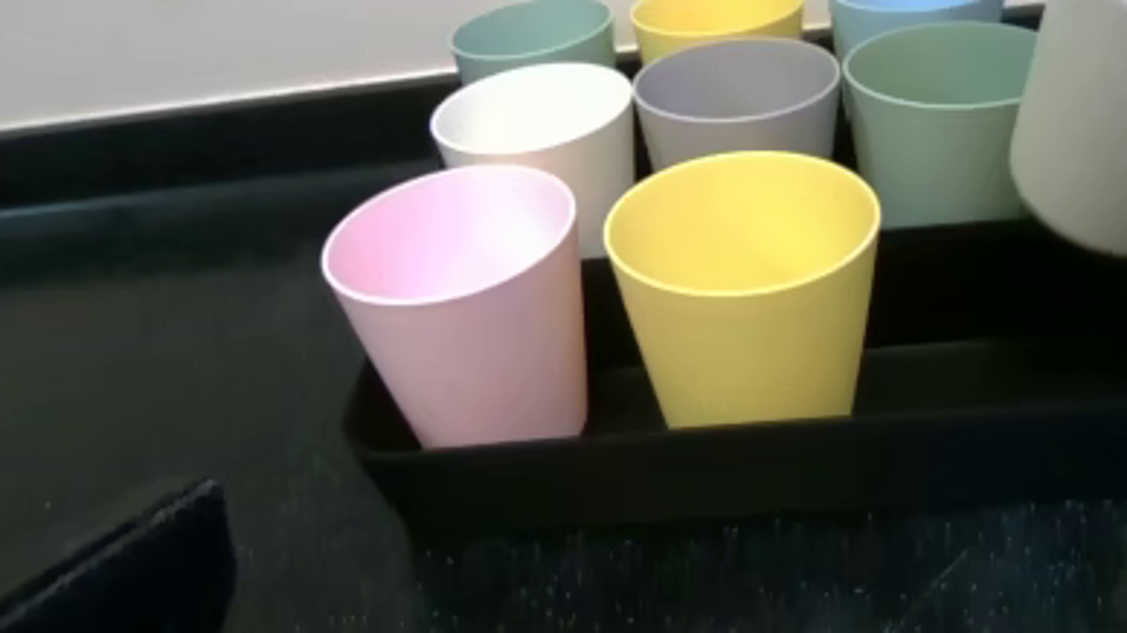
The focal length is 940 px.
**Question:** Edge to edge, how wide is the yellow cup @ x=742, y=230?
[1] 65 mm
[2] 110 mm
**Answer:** 1

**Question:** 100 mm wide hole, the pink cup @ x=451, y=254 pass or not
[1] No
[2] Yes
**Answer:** 2

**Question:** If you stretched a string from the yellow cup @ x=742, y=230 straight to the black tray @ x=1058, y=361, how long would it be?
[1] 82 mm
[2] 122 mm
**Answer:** 2

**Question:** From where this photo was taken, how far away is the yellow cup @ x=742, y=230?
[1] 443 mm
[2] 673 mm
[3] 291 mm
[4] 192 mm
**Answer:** 3

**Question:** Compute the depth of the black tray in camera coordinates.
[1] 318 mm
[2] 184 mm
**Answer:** 1

